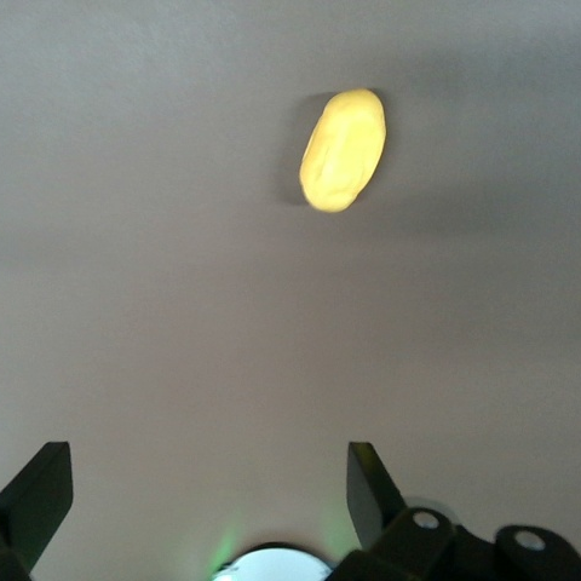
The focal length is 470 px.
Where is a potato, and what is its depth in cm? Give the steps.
Pixel: (345, 148)
Opposite edges: (315, 207), (372, 93)
Size in pixels = √((372 - 315)² + (207 - 93)²) = 127 px
Real size ≈ 8.8 cm
Depth = focal length × real size / size in pixels = 470 × 8.8 / 127 = 32.6 cm
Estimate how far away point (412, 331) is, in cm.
45.4
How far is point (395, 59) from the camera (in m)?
0.350
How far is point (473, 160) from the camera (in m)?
0.377
